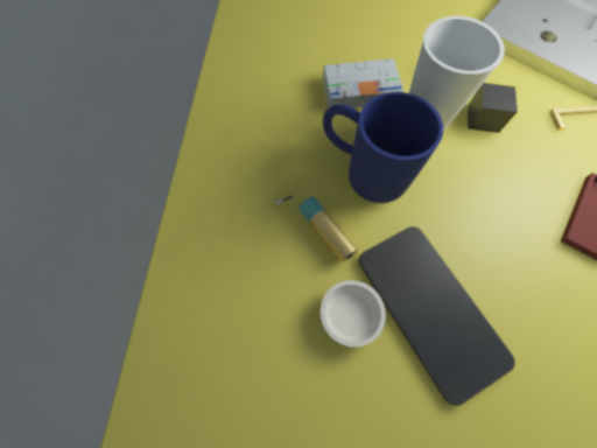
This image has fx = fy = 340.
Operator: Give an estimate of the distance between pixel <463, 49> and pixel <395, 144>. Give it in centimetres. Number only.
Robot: 10.6
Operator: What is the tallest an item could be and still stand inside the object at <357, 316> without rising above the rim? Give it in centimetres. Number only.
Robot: 1.3
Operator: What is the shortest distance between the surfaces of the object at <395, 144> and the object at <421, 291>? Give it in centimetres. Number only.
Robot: 3.3
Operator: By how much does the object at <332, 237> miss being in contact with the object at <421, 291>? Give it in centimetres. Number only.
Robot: 0.5
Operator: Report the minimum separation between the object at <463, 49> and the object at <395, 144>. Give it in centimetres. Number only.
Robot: 1.8
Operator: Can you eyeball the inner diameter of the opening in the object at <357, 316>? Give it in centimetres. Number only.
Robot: 5.0
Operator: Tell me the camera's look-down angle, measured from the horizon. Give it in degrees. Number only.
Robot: 68
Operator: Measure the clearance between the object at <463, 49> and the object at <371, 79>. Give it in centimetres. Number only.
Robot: 1.5
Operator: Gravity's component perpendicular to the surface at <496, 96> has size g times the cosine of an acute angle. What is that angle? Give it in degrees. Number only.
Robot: 0
